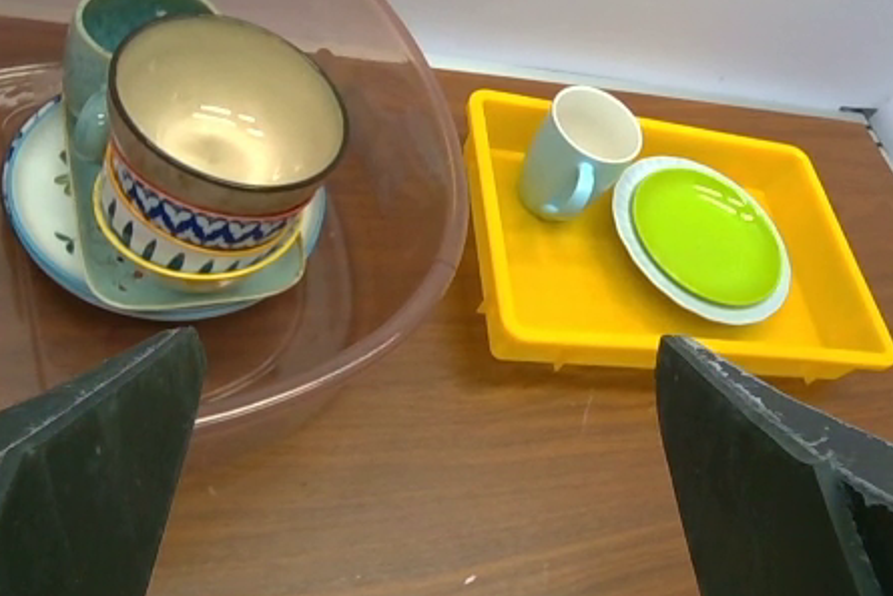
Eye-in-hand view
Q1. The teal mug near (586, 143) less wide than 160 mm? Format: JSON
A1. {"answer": true}

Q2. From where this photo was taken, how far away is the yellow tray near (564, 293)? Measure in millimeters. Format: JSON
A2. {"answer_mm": 664}

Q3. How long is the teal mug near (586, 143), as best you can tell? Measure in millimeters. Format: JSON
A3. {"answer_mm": 117}

